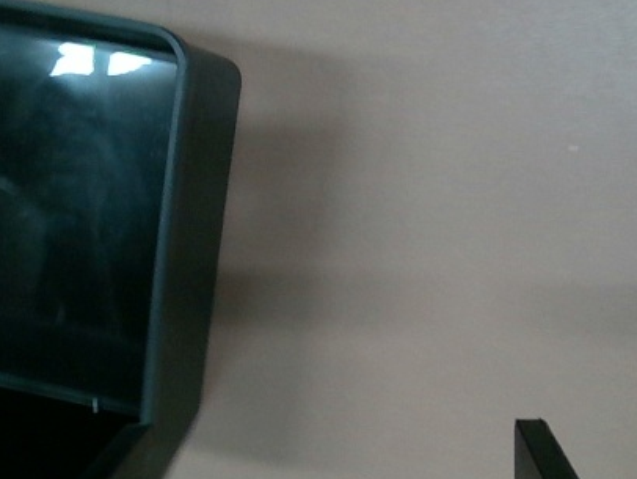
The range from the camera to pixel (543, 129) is 31cm.
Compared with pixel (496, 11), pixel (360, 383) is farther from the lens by 7cm.
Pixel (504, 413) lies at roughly 35cm from the camera.
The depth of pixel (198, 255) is 31cm.
